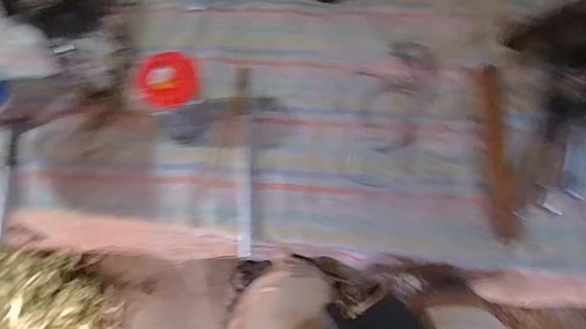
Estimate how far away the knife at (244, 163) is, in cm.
46.8
